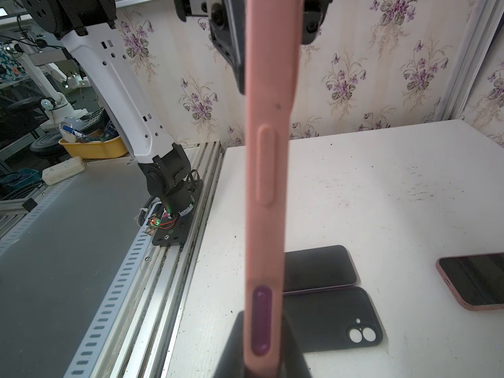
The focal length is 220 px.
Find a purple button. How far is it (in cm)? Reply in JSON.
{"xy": [262, 294], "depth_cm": 6.0}
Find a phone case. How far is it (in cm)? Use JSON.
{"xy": [322, 315], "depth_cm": 31.9}
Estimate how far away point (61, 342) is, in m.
0.345
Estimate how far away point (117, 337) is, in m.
0.340
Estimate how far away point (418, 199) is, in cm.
45.4
